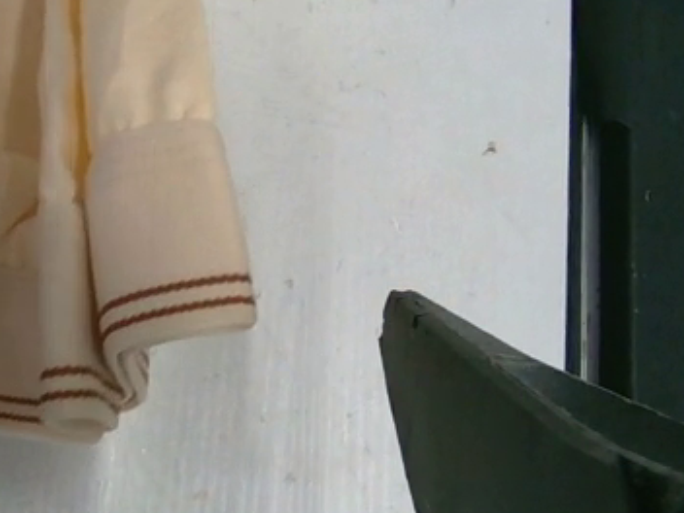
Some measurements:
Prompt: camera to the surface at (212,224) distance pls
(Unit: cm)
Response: 13.2 cm

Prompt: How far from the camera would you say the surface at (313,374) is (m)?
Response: 0.234 m

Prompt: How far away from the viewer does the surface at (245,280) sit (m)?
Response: 0.132 m

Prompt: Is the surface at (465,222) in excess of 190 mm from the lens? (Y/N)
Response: Y

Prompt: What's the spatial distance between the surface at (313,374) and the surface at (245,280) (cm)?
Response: 10.6 cm

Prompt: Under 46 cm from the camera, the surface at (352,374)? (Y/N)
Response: Y

